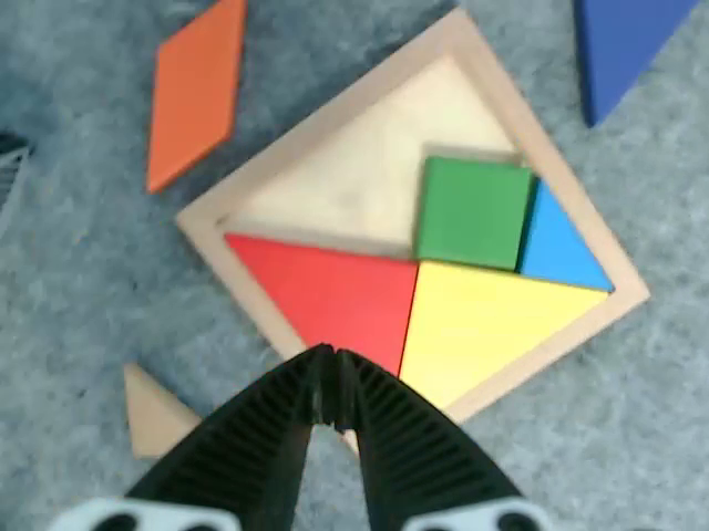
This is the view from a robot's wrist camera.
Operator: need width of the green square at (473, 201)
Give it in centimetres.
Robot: 3.6 cm
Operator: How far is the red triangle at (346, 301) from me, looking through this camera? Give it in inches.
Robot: 6.9 in
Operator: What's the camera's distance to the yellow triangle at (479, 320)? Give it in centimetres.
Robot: 17.7 cm
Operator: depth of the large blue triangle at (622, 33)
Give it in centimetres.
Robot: 16.7 cm
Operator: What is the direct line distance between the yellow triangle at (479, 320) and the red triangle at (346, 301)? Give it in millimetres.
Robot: 48 mm
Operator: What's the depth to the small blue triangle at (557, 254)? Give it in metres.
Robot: 0.175 m
